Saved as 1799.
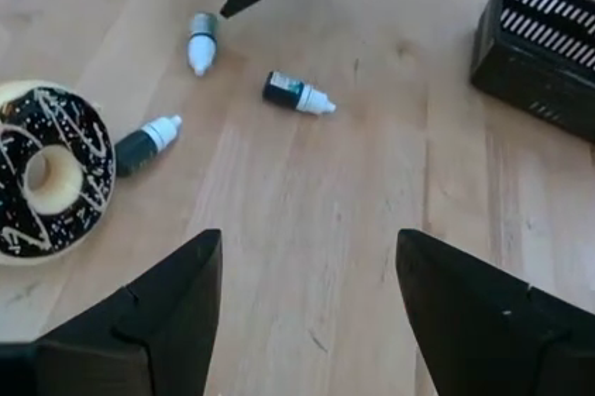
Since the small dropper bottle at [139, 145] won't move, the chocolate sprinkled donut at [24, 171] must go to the right in the image to meet it.
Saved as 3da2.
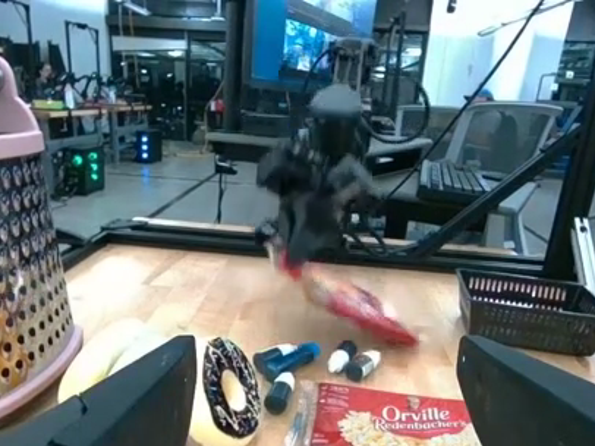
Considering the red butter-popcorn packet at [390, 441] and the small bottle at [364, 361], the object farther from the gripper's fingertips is the small bottle.
